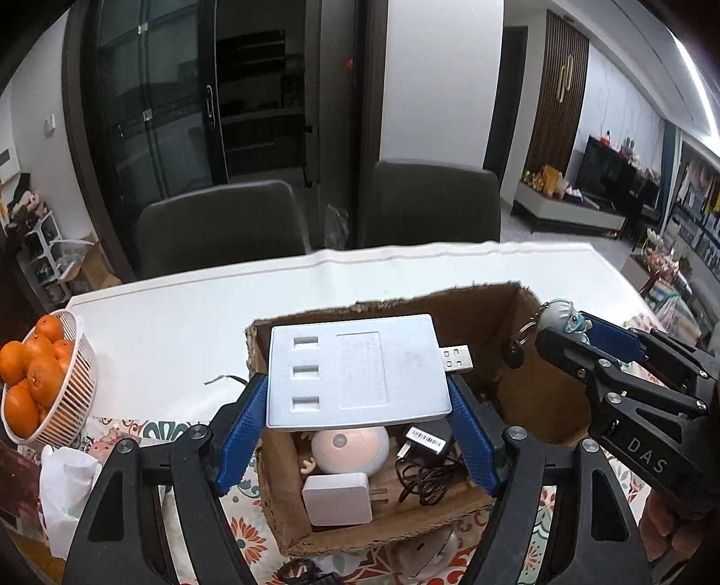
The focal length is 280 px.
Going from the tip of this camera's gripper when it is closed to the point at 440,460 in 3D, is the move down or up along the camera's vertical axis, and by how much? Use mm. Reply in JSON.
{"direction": "down", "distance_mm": 108}

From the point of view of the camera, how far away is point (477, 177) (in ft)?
2.076

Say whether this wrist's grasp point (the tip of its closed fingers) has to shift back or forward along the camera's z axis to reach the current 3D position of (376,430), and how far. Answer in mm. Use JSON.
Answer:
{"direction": "forward", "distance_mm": 100}

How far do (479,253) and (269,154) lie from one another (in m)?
2.865

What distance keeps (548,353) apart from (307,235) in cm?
176.0

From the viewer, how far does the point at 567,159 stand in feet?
6.425

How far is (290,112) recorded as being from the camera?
2.309 metres

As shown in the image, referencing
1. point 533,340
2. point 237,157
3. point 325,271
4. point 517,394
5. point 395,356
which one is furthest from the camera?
point 237,157

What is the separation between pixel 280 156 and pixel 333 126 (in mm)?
1787

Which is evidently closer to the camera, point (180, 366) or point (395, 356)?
point (395, 356)

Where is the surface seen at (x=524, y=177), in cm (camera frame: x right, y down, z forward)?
(161.8, -123.5, 210.1)

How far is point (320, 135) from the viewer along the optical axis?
121.4cm

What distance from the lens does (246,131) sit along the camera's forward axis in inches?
92.86

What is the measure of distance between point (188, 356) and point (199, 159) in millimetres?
1171

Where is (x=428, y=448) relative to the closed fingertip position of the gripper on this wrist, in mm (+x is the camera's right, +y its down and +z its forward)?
(66, 96, 93)

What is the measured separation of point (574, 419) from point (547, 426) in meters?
0.037

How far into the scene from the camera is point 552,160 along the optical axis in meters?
1.974

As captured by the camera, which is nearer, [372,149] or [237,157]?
[372,149]

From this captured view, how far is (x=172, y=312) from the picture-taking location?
0.382 meters

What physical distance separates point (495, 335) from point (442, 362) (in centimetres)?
18.8

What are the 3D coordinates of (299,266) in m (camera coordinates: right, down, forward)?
(-0.100, -0.069, 0.468)

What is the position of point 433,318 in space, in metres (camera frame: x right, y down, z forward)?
(0.062, 0.010, 0.221)

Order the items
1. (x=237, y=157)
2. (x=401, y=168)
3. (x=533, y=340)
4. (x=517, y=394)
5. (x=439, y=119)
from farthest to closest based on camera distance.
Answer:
1. (x=237, y=157)
2. (x=439, y=119)
3. (x=401, y=168)
4. (x=517, y=394)
5. (x=533, y=340)

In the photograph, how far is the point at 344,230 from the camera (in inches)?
64.28

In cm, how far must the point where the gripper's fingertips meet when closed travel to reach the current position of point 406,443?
15.1

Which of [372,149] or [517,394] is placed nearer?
[517,394]

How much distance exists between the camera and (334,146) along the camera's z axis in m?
1.268
